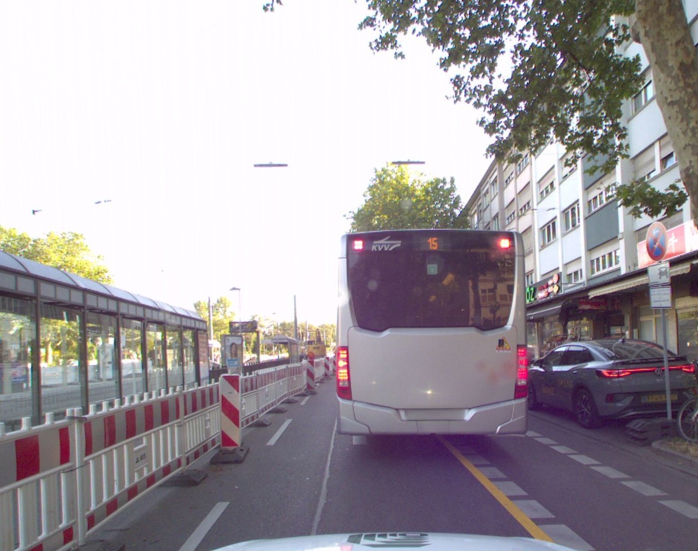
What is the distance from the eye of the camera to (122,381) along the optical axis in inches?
406

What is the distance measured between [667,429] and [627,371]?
123 centimetres

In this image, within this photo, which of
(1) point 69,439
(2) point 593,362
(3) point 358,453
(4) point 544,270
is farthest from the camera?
(4) point 544,270

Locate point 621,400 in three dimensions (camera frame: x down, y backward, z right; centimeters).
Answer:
(206, -780, 459)

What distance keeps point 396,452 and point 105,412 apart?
348 cm

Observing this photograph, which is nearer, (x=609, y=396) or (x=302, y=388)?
(x=609, y=396)

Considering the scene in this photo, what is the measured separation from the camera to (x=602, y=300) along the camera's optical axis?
19770mm

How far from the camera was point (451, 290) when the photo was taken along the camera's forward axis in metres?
6.35

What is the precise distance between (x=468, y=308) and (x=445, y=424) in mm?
1497

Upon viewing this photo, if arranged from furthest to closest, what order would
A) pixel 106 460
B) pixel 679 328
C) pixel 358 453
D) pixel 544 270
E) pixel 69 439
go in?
1. pixel 544 270
2. pixel 679 328
3. pixel 358 453
4. pixel 106 460
5. pixel 69 439

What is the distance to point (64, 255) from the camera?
66077mm

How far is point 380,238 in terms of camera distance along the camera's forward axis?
656cm

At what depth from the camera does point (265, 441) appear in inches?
308

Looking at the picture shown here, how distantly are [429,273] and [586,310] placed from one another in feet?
63.4

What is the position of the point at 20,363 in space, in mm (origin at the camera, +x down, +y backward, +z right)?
(572, -3255, -2084)

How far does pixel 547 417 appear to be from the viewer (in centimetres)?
976

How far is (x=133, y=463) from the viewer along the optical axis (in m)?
4.50

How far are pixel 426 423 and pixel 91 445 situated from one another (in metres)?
3.81

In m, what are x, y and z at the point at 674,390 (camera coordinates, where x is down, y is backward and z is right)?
(1.87, -7.68, 5.41)

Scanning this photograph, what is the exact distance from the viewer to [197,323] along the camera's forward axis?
53.1 ft

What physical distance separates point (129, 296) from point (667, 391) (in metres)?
11.0

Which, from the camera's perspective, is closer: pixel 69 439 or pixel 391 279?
pixel 69 439

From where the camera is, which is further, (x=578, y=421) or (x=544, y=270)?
(x=544, y=270)
